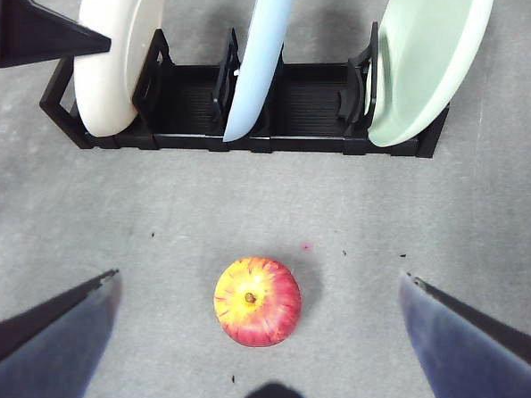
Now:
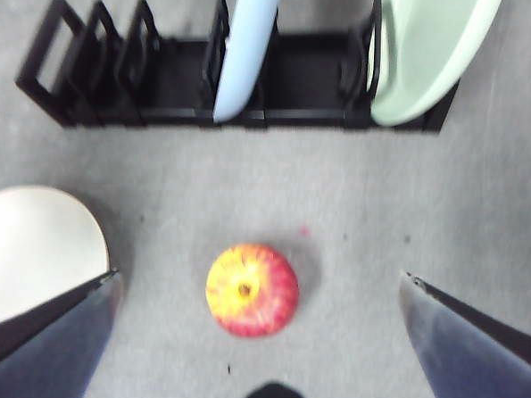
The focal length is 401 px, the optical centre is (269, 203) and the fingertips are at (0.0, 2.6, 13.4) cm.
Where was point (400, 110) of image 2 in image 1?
[395, 134]
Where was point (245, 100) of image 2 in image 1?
[254, 122]
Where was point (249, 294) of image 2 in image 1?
[255, 301]
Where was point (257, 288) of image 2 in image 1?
[263, 296]
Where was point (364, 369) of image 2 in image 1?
[363, 380]
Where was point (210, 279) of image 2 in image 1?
[218, 288]
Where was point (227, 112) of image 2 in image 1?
[236, 134]
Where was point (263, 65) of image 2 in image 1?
[270, 93]
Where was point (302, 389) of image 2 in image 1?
out of view
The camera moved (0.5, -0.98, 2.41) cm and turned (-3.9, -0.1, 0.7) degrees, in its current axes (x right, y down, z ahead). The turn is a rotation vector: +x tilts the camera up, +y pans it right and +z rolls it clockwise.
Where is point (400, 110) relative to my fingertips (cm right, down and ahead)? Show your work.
Same point in image 1: (395, 134)
Lens distortion: small
Corrected for the turn = (395, 134) rotated by (3.9, 0.1, -0.7) degrees = (397, 104)
Shift in y = 104 − 110 = -6 px, too small to triangulate
Depth ≈ 32.3 cm
Right of the camera = (x − centre x) × depth ÷ focal length = (400 − 269) × 32.3 ÷ 401 = 10.6 cm
Down from the camera = (y − centre y) × depth ÷ focal length = (110 − 203) × 32.3 ÷ 401 = -7.5 cm
From the fingertips = (right, down, depth) − fingertips = (10.6, -7.5, 32.3) − (0.0, 2.6, 13.4) = (10.6, -10.1, 18.9) cm
Between the fingers? no
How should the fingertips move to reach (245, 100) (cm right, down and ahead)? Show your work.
Same point in image 1: (254, 122)
Lens distortion: small
Corrected for the turn = (254, 122) rotated by (3.9, 0.1, -0.7) degrees = (253, 93)
Shift in x = 253 − 245 = 8 px, too small to triangulate
Depth ≈ 34.1 cm
Right of the camera = (x − centre x) × depth ÷ focal length = (245 − 269) × 34.1 ÷ 401 = -2.0 cm
Down from the camera = (y − centre y) × depth ÷ focal length = (100 − 203) × 34.1 ÷ 401 = -8.8 cm
From the fingertips = (right, down, depth) − fingertips = (-2.0, -8.8, 34.1) − (0.0, 2.6, 13.4) = (-2.0, -11.4, 20.7) cm
Between the fingers? no
